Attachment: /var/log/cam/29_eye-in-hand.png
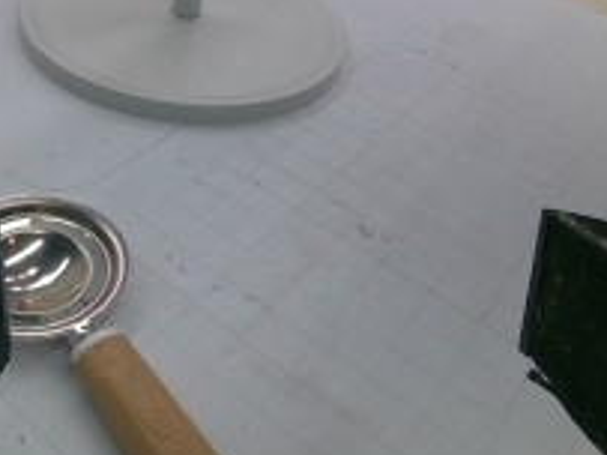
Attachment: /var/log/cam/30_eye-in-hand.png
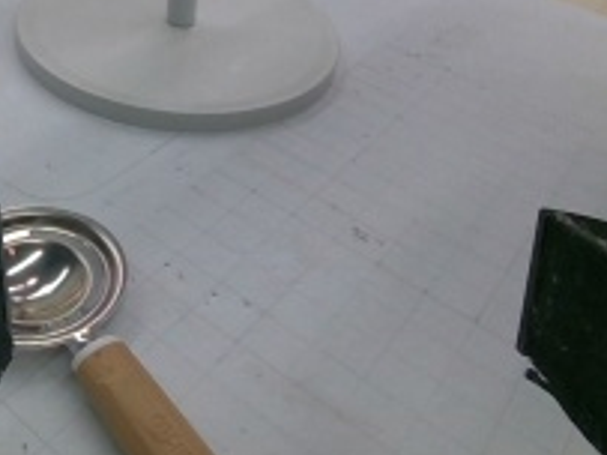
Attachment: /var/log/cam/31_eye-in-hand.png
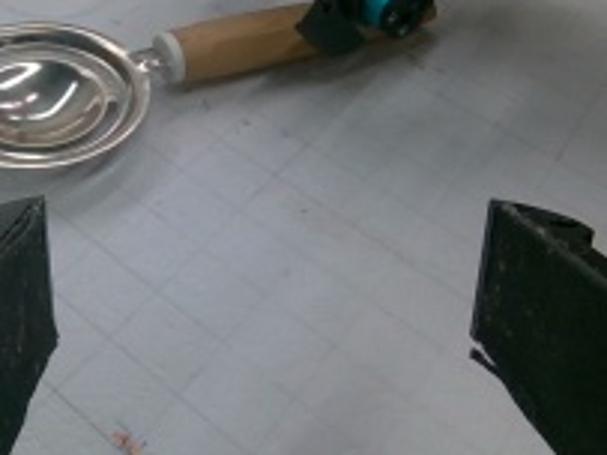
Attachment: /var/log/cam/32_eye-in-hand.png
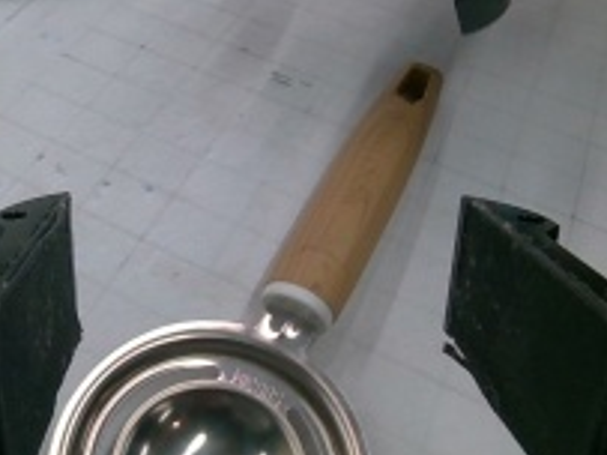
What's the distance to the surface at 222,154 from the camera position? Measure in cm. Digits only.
22.2
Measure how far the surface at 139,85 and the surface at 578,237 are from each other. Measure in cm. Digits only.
16.0
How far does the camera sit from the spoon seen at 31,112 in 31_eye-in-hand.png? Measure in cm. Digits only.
19.3
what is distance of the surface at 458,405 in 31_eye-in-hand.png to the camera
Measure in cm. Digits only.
18.1
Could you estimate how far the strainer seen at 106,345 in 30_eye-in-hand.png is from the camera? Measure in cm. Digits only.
22.2
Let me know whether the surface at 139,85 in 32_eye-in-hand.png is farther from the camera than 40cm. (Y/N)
N
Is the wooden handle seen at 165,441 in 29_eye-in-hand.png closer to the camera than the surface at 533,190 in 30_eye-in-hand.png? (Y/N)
Y
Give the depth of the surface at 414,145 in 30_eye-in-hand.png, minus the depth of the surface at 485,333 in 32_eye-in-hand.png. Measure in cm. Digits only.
28.3
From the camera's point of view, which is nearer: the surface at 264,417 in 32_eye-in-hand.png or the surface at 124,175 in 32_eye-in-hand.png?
surface at 264,417 in 32_eye-in-hand.png
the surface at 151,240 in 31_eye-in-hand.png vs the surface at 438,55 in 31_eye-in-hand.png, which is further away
surface at 438,55 in 31_eye-in-hand.png
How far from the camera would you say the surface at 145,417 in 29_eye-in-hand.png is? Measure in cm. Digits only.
20.2
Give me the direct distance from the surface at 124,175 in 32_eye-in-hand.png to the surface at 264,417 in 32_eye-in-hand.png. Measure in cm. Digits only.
9.6
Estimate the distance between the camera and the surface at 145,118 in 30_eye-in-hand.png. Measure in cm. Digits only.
34.1
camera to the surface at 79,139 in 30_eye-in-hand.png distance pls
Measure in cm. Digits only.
32.6
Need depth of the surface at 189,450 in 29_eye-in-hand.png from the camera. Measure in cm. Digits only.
19.8
